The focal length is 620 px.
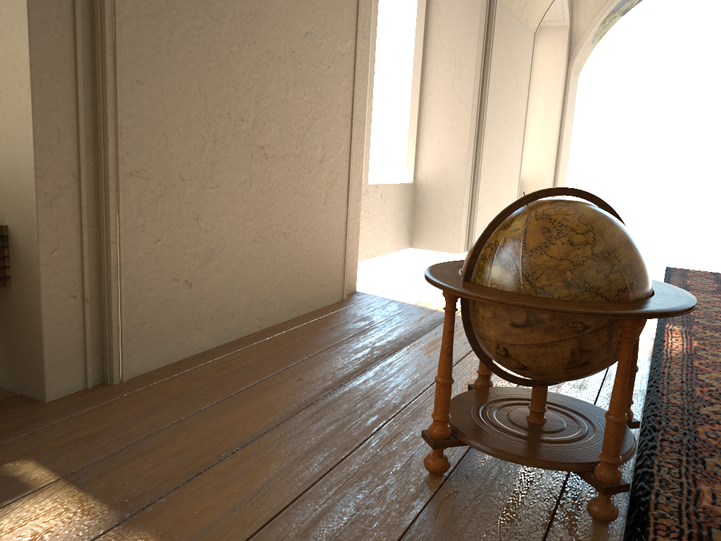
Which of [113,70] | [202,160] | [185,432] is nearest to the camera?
[185,432]

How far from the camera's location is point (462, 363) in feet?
16.0

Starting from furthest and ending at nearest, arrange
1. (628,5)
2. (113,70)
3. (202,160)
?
(628,5), (202,160), (113,70)

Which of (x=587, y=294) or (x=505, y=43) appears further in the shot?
(x=505, y=43)

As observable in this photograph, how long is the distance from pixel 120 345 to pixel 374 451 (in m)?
1.84

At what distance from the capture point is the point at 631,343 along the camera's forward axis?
2.61 meters

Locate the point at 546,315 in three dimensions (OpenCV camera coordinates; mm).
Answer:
(805, 140, 2708)

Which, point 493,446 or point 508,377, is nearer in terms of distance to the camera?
point 493,446

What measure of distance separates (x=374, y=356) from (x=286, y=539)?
2.46 meters

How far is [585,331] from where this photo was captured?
8.87 ft

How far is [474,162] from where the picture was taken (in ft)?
34.9

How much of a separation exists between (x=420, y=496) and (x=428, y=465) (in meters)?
0.21

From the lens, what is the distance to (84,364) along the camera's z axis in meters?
3.91

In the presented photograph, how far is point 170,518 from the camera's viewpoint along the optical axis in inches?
103

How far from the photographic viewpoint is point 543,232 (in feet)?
9.11

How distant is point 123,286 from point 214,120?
55.2 inches

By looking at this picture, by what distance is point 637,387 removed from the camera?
4.54m

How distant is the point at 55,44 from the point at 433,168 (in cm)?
776

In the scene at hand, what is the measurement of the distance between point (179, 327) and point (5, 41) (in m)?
2.08

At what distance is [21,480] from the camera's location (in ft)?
9.32

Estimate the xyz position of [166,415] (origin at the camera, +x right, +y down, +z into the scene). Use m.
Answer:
(-1.12, 0.77, 3.62)

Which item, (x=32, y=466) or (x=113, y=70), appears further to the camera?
(x=113, y=70)

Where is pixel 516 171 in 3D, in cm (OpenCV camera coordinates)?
(327, -234, 1310)
